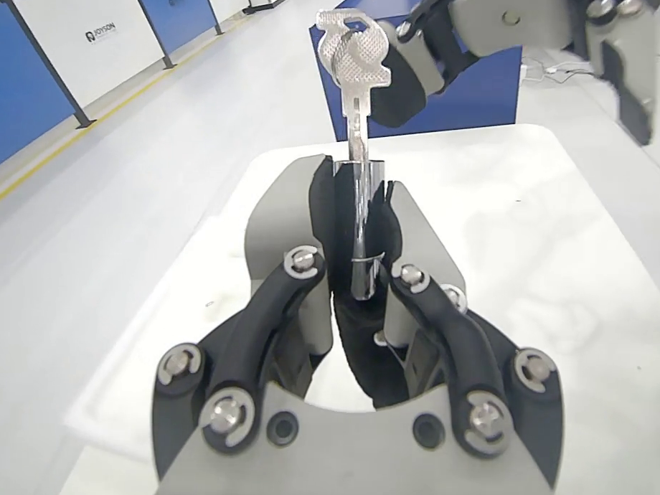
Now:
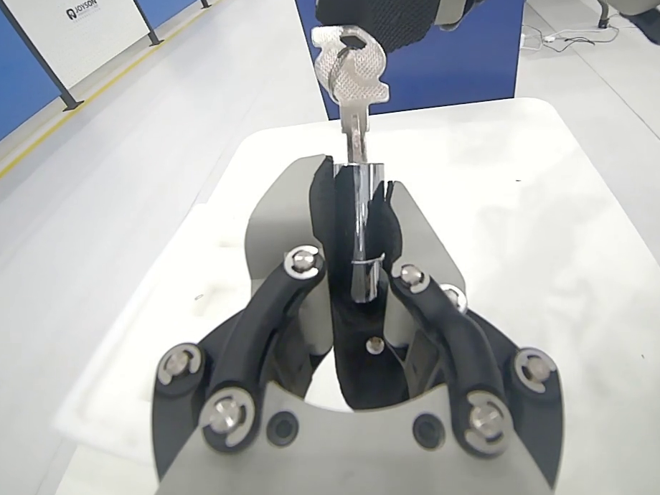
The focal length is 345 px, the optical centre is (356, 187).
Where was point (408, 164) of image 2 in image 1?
[413, 184]
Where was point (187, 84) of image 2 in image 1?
[198, 106]
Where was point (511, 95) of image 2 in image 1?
[512, 121]
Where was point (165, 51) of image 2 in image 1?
[178, 74]
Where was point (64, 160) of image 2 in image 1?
[74, 176]
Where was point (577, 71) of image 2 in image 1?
[579, 101]
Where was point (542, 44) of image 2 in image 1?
[544, 75]
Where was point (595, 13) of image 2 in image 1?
hidden
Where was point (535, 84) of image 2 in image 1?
[536, 112]
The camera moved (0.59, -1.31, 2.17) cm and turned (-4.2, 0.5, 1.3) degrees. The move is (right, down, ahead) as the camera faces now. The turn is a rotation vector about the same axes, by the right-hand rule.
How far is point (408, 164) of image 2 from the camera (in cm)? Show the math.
In image 1: (413, 184)
Lens distortion: small
Without the rotation = (413, 184) rotated by (4.2, -0.5, -1.3) degrees = (410, 157)
Disparity in y = 157 - 164 = -7 px, too small to triangulate
Estimated depth ≈ 55.1 cm
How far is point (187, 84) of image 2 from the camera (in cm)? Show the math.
In image 1: (198, 106)
Lens distortion: small
Without the rotation = (198, 106) rotated by (4.2, -0.5, -1.3) degrees = (189, 82)
Disparity in x = 189 - 187 = 2 px, too small to triangulate
Estimated depth ≈ 269.6 cm
